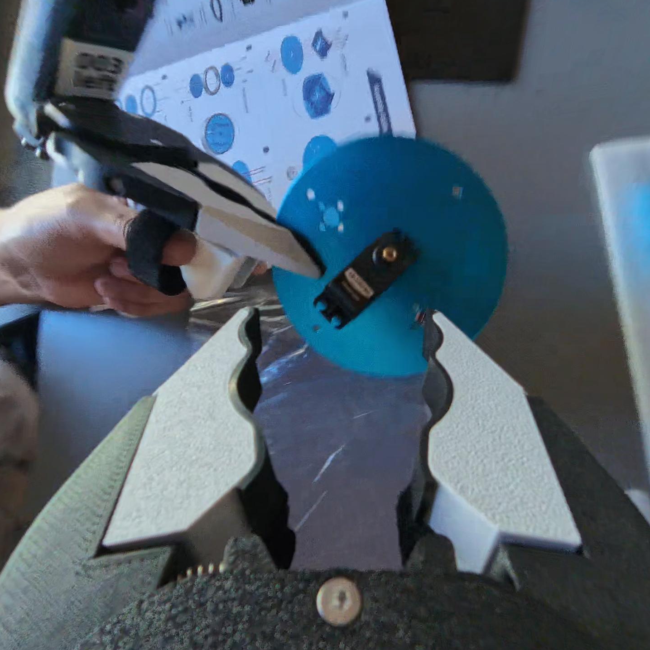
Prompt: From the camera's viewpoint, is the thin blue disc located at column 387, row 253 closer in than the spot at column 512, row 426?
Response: Nope

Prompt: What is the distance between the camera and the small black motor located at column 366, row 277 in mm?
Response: Its depth is about 163 mm.

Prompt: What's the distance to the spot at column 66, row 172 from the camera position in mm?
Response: 337 mm, roughly.

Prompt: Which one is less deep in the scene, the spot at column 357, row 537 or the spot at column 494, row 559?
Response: The spot at column 494, row 559 sits closer.

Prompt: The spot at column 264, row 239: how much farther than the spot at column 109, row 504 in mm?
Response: Something like 120 mm.

